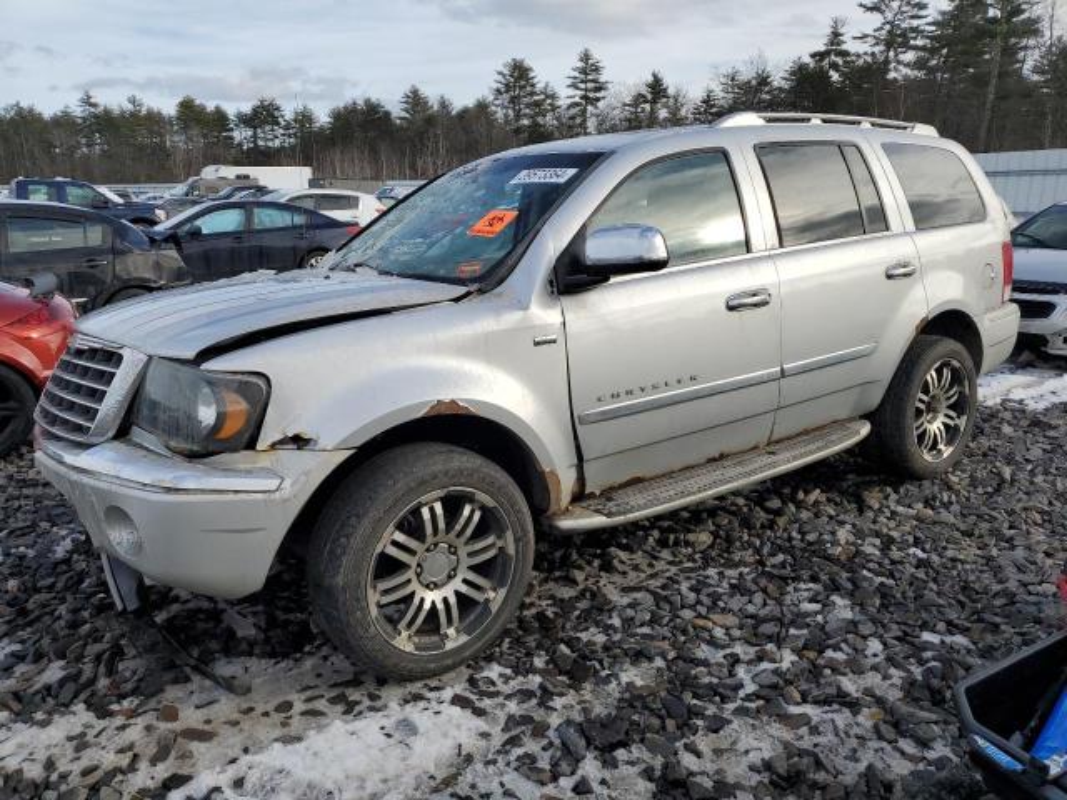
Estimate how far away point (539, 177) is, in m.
3.438
